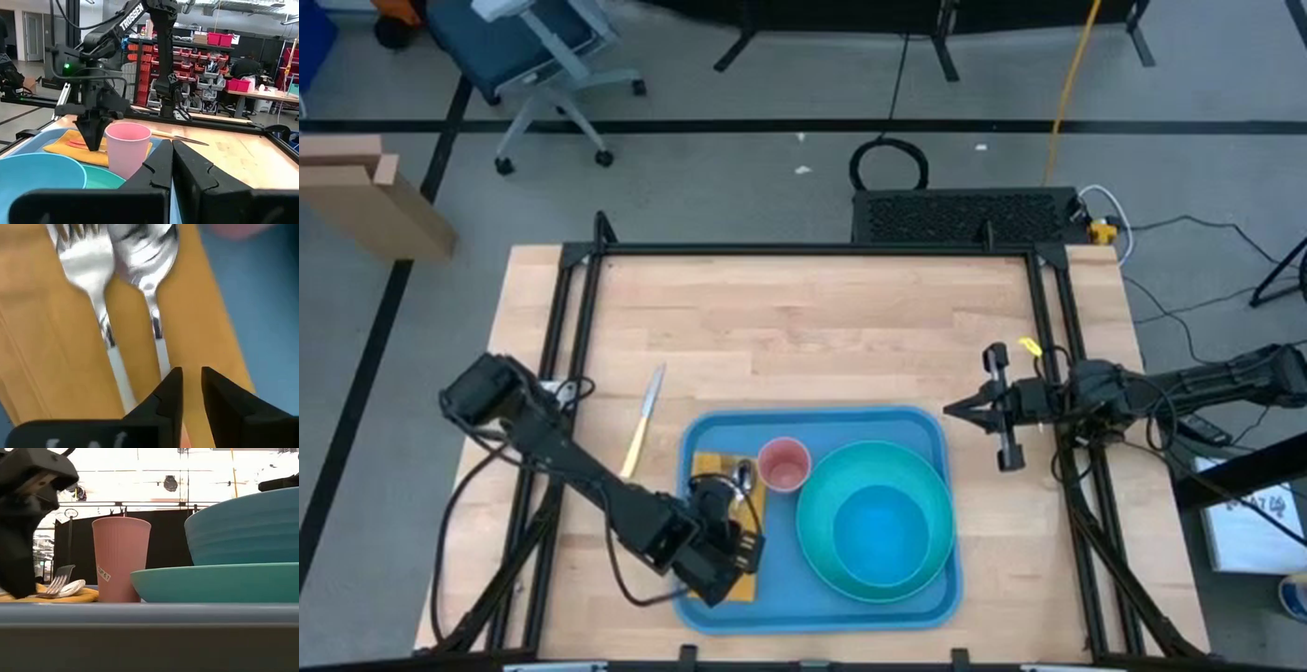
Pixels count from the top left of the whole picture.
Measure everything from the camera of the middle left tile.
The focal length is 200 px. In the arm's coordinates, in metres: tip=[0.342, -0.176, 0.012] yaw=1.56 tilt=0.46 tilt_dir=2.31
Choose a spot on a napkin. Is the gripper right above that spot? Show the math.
Napkin: pixel (26, 330)
Going straight down, the gripper lands at: (181, 368)
Error right in the picture ≈ -0.080 m
Error up in the picture ≈ 0.023 m
Picture right, in the arm's axes = (cos(yaw), sin(yaw)) = (cos(1.56), sin(1.56)) = (0.011, 1.000)
Picture up, in the arm's axes = (-sin(yaw), cos(yaw)) = (-1.000, 0.011)
Move = error right · picture right + error up · picture up = -0.080 · (0.011, 1.000) + 0.023 · (-1.000, 0.011) = (-0.024, -0.080) m
Goal = tip + move = (0.342, -0.176) + (-0.024, -0.080) = (0.318, -0.256) m
Distance to move = √((-0.024)² + (-0.080)²) = 0.084 m
Lined up (within 0.02 m)? 0.084 ≥ 0.02, so no
